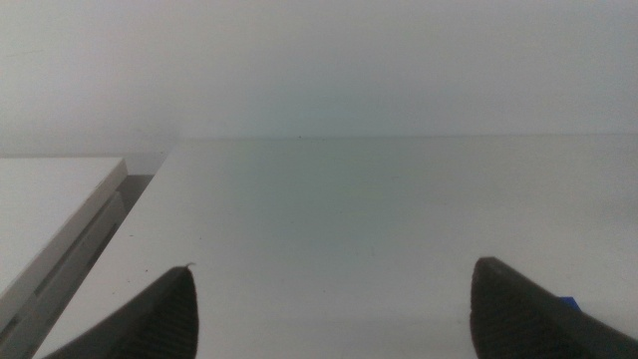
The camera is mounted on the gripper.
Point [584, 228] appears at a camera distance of 44 cm.
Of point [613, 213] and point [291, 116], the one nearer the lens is point [613, 213].
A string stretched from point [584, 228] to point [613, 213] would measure 5 cm.
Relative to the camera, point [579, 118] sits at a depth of 62 cm.
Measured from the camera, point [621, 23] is 56 cm away.
